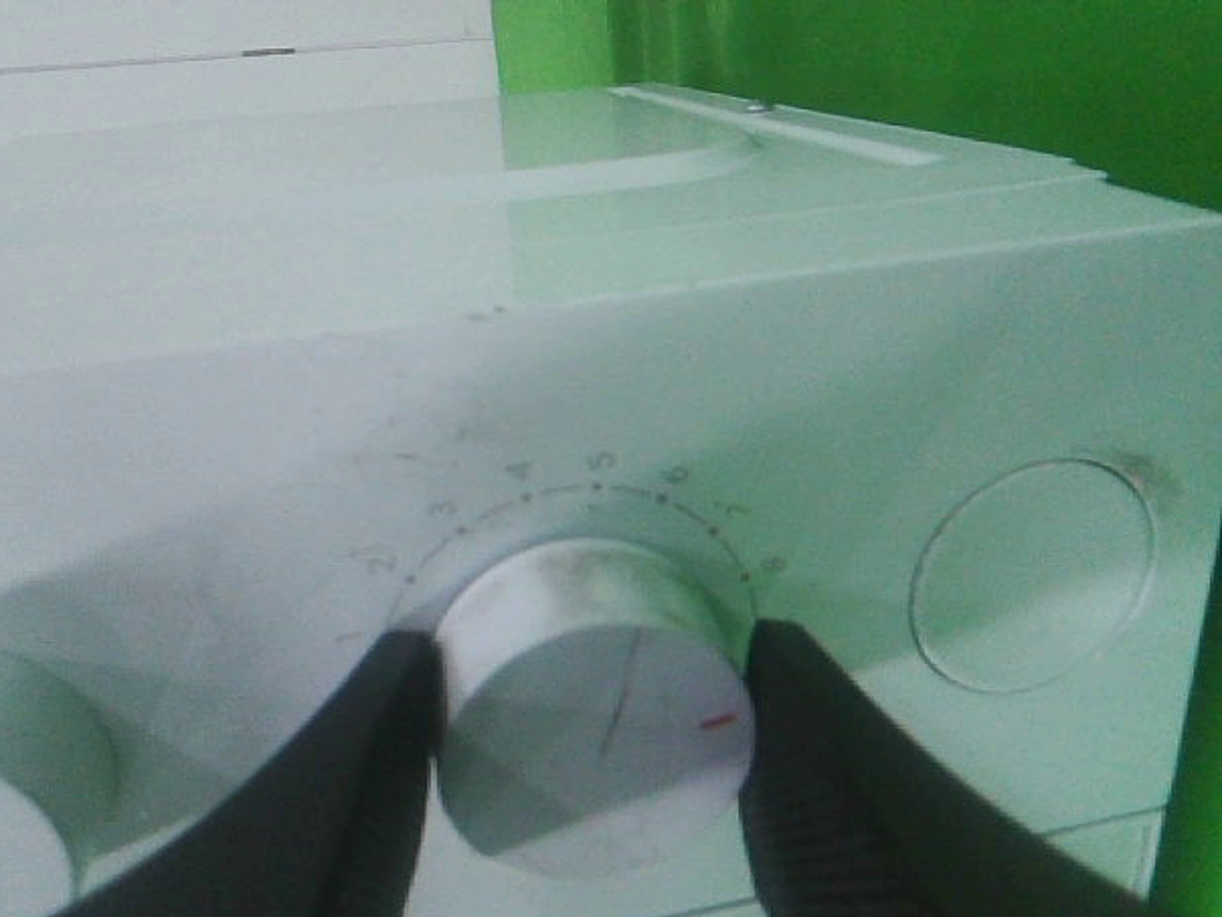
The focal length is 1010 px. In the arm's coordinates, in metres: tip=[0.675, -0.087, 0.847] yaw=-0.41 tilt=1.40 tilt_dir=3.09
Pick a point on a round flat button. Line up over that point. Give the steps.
Round flat button: at (1030, 573)
Where the gripper would land: (576, 710)
Offset right in the image: about -0.009 m, ignoring height (the point only appears right of the landing spot because of the viewpoint)
Offset up in the image: about 0.003 m
Image right, in the arm's axes = (cos(yaw), sin(yaw)) = (cos(-0.41), sin(-0.41)) = (0.917, -0.399)
Image up, in the arm's axes = (-sin(yaw), cos(yaw)) = (0.399, 0.917)
Move = offset right * image right + offset up * image up = -0.009 * (0.917, -0.399) + 0.003 * (0.399, 0.917) = (-0.007, 0.006) m
Target = tip + move = (0.675, -0.087) + (-0.007, 0.006) = (0.668, -0.081) m
Distance to move = sqrt((-0.007)^2 + 0.006^2) = 0.009 m
Lined up already (within 0.02 m)? 0.009 < 0.02, so yes
